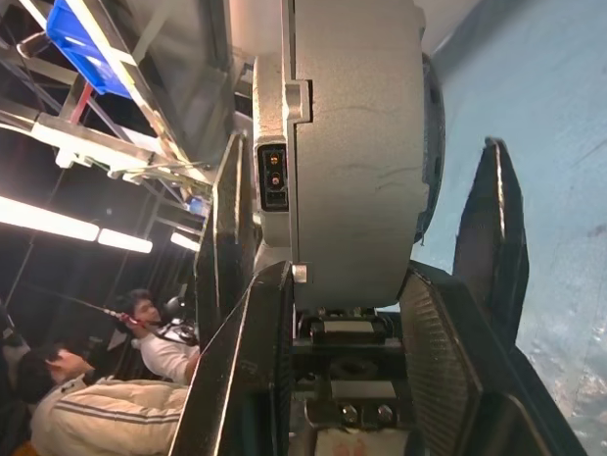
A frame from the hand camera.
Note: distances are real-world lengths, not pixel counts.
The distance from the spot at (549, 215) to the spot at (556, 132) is 7.3 centimeters.
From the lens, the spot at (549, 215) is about 28.1 centimeters away.
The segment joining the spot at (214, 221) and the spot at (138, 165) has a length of 93.4 centimeters.
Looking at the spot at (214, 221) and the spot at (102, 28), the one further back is the spot at (102, 28).
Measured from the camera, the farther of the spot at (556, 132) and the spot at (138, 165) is the spot at (138, 165).
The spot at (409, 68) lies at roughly 7.6 centimeters from the camera.
